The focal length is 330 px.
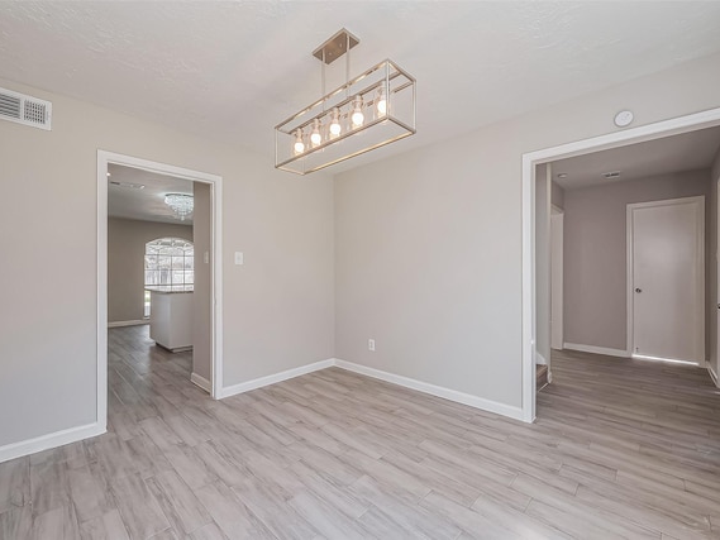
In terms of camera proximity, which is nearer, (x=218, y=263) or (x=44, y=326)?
(x=44, y=326)

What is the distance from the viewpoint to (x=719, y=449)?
7.55 feet

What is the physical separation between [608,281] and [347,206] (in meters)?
4.04

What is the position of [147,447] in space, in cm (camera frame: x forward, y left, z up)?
(236, 152, -127)

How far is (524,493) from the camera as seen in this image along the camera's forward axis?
186cm

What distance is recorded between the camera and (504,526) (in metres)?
1.63

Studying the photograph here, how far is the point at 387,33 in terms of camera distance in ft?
5.87

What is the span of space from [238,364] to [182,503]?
1.65m

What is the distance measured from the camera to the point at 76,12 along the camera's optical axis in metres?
1.62

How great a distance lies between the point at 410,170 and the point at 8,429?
3815mm

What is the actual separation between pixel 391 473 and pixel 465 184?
244 cm

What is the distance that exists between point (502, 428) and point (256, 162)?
11.2ft

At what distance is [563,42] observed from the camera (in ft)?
6.13

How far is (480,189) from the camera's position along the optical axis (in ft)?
9.83

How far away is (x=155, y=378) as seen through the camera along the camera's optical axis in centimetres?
382

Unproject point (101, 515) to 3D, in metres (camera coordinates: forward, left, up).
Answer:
(1.70, 1.34, -1.27)

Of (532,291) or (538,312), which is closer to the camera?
(532,291)

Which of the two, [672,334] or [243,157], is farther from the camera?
[672,334]

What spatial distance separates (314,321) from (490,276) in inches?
85.7

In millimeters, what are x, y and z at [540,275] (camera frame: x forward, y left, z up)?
(3625, -1961, -54)

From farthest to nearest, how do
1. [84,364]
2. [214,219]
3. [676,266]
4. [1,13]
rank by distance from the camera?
[676,266], [214,219], [84,364], [1,13]

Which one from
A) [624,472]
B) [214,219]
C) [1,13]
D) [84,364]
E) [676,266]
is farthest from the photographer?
[676,266]

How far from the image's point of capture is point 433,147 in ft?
10.9
